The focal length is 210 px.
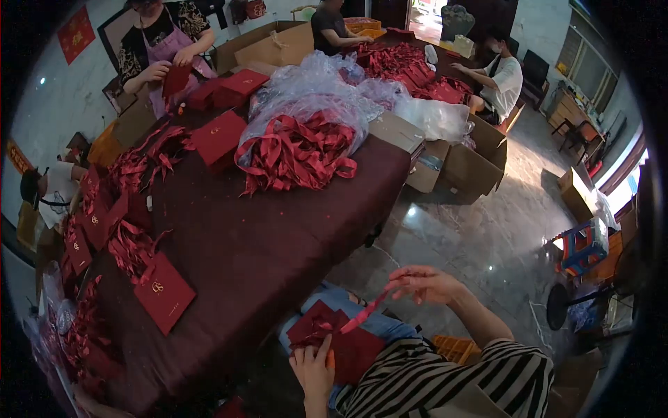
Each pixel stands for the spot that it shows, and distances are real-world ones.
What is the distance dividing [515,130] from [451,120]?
6.212 ft

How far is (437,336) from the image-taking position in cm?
93.0

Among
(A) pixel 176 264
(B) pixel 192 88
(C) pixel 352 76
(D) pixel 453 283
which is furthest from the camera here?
(C) pixel 352 76

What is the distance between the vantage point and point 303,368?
353 millimetres

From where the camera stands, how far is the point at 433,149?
0.864m

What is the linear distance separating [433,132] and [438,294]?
2.413 feet

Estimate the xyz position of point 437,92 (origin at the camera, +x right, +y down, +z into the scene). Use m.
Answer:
(0.583, -0.636, 0.886)

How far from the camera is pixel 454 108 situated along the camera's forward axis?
2.309 feet

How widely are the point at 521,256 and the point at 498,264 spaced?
12.47 inches

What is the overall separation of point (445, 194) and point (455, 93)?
2.245ft

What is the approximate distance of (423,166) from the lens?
2.649 feet

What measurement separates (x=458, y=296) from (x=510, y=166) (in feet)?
6.449

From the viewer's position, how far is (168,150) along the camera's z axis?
537 millimetres

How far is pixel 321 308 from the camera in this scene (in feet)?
1.766

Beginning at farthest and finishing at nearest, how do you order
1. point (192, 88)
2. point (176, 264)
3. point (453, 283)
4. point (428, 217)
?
point (428, 217), point (192, 88), point (176, 264), point (453, 283)

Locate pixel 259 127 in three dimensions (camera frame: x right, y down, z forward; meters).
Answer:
(-0.159, -0.199, 0.453)

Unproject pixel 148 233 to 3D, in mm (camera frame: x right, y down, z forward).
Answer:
(-461, 53, 403)

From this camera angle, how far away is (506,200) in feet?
4.235

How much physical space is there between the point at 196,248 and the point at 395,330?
534mm

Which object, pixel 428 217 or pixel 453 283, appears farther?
pixel 428 217

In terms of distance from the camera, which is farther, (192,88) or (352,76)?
(352,76)

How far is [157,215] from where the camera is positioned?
453mm
